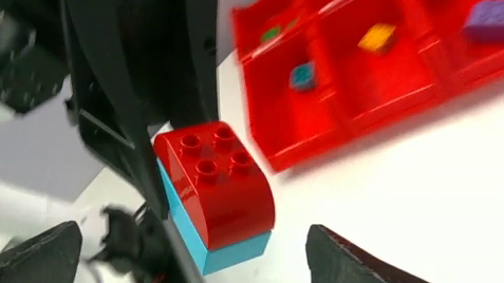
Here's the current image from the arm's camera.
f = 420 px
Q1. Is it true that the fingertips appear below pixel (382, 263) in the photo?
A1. no

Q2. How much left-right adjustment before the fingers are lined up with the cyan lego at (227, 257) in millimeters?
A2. 14 mm to the right

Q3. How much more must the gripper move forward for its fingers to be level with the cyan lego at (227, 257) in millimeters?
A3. 7 mm

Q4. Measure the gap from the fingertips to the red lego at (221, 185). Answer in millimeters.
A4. 25 mm

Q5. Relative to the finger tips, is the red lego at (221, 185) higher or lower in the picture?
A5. higher

